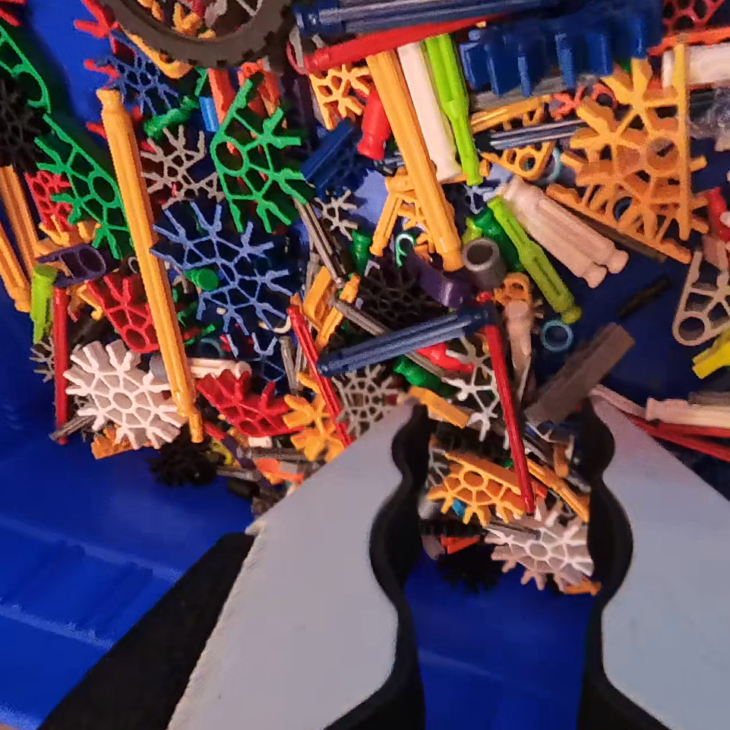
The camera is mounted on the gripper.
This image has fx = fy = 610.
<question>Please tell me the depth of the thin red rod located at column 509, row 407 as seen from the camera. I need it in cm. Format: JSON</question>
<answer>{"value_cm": 16}</answer>
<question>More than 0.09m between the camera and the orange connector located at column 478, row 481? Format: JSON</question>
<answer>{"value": true}</answer>
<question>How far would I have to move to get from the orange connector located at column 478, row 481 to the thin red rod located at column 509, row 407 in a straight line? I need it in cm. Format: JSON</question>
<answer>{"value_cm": 3}</answer>
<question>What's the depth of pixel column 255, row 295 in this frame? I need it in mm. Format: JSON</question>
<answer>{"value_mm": 186}</answer>
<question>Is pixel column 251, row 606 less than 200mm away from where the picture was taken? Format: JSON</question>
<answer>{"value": true}</answer>
